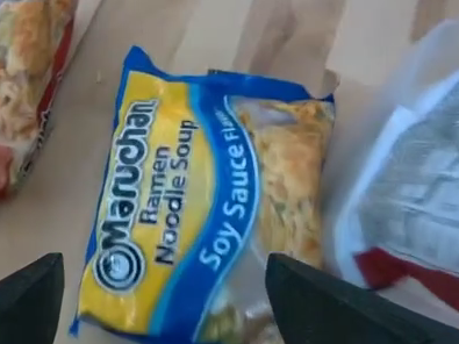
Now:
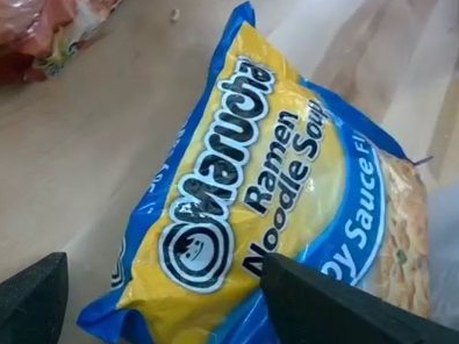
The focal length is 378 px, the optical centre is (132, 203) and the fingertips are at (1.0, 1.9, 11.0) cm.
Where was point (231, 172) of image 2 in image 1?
[130, 206]
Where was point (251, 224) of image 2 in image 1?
[149, 234]
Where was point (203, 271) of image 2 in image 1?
[126, 276]
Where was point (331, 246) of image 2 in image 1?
[216, 227]
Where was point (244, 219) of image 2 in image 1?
[142, 233]
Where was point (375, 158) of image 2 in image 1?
[247, 137]
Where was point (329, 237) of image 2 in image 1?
[213, 220]
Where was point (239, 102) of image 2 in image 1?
[128, 153]
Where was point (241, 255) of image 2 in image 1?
[150, 256]
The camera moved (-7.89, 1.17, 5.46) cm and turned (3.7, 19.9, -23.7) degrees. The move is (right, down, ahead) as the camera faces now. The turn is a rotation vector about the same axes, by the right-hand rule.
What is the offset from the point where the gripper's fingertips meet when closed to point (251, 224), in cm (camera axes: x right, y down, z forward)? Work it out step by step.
In image 1: (149, 234)
Lens distortion: small
Corrected for the turn = (149, 234) rotated by (-3.7, -19.9, 23.7) degrees = (-3, 237)
Disparity in x = -3 - 251 = -254 px
Pixels from centre = -3 - 132 = -135 px
Depth = (focal length * move right - pixels from centre * move ahead) / disparity = (378 * (-7.89) - (-135) * 5.46) / (-254) = (-2982.42 - (-737.1)) / (-254) = -2245.32 / (-254) = 8.8 cm
Right of the camera = (x - centre x) * depth / focal length = (251 - 132) * 8.8 / 378 = 2.8 cm
Down from the camera = (y - centre y) * depth / focal length = (224 - 203) * 8.8 / 378 = 0.5 cm
From the fingertips = (right, down, depth) - fingertips = (2.8, 0.5, 8.8) - (1.0, 1.9, 11.0) = (1.8, -1.4, -2.2) cm
Between the fingers? no
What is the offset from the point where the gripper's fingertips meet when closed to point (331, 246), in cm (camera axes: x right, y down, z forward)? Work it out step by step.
In image 1: (216, 227)
Lens distortion: small
Corrected for the turn = (216, 227) rotated by (-3.7, -19.9, 23.7) degrees = (65, 256)
Disparity in x = 65 - 331 = -266 px
Pixels from centre = 65 - 132 = -67 px
Depth = (focal length * move right - pixels from centre * move ahead) / disparity = (378 * (-7.89) - (-67) * 5.46) / (-266) = (-2982.42 - (-365.82)) / (-266) = -2616.6 / (-266) = 9.8 cm
Right of the camera = (x - centre x) * depth / focal length = (331 - 132) * 9.8 / 378 = 5.2 cm
Down from the camera = (y - centre y) * depth / focal length = (246 - 203) * 9.8 / 378 = 1.1 cm
From the fingertips = (right, down, depth) - fingertips = (5.2, 1.1, 9.8) - (1.0, 1.9, 11.0) = (4.2, -0.8, -1.2) cm
Between the fingers? maybe
